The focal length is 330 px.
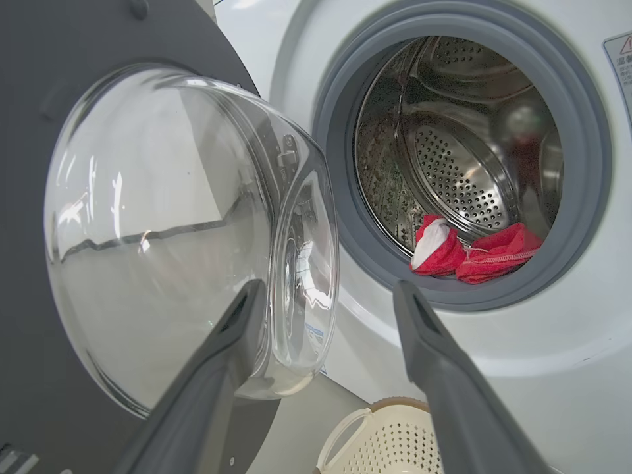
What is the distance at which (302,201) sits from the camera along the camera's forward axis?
0.308 meters

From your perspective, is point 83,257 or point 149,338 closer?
point 83,257

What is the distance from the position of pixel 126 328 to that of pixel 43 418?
0.184 ft

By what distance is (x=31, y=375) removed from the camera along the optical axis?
0.140 meters

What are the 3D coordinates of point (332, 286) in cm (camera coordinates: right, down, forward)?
(1.6, 5.1, 32.9)

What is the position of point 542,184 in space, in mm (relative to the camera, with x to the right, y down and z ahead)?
(411, -95, 586)

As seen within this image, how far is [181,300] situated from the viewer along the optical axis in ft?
0.695

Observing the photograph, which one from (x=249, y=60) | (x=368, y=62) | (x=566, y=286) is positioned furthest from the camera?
(x=249, y=60)

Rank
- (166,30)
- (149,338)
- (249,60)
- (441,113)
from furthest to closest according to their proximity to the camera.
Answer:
1. (441,113)
2. (249,60)
3. (166,30)
4. (149,338)

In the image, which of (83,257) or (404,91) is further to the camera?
(404,91)

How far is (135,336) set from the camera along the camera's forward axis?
0.619 feet

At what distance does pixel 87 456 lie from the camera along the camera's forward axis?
0.157 metres

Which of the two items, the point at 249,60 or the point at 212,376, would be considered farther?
the point at 249,60

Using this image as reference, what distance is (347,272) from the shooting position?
51.7 centimetres

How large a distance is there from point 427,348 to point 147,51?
0.857ft

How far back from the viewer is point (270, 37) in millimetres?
420

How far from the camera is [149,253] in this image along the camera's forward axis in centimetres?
19.7

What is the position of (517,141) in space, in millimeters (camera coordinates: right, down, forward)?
(367, -173, 597)

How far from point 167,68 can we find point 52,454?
0.247m

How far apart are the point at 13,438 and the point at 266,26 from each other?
45.7cm

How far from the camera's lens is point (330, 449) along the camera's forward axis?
1.361ft

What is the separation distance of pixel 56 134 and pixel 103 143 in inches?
0.87
